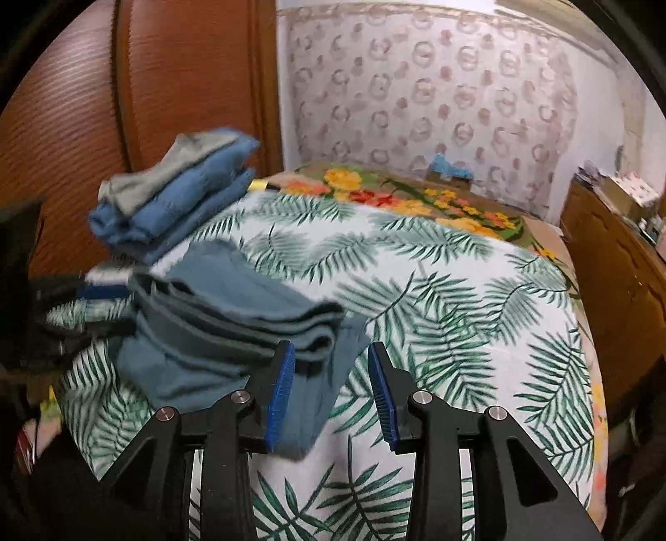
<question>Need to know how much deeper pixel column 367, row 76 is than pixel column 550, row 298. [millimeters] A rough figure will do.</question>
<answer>1212</answer>
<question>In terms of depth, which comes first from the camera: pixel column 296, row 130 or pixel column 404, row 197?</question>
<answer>pixel column 404, row 197</answer>
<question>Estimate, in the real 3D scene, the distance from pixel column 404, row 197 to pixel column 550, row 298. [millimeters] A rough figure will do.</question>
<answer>938</answer>
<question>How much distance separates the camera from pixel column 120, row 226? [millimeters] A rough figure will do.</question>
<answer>278</answer>
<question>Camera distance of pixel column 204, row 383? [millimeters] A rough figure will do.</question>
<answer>167</answer>
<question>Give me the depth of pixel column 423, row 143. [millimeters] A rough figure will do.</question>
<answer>1670</answer>
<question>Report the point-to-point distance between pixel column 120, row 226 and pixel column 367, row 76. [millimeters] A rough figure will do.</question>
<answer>2009</answer>
